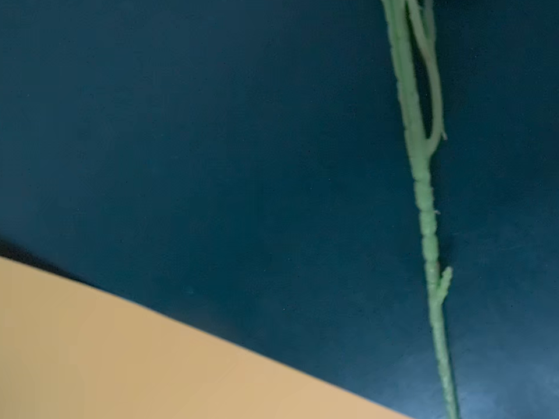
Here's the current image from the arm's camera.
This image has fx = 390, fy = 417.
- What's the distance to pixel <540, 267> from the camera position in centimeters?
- 12.9 cm
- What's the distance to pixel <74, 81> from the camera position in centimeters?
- 20.9 cm
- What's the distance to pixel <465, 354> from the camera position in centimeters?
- 14.3 cm
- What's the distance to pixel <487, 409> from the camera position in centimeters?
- 14.1 cm
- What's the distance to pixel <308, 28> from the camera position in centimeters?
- 15.9 cm
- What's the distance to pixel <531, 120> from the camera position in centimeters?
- 12.6 cm
